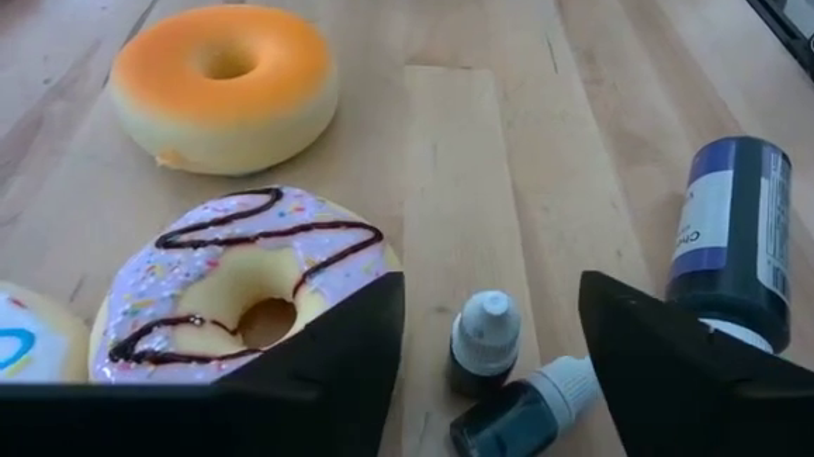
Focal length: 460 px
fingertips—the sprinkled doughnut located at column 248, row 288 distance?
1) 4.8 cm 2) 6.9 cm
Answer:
2
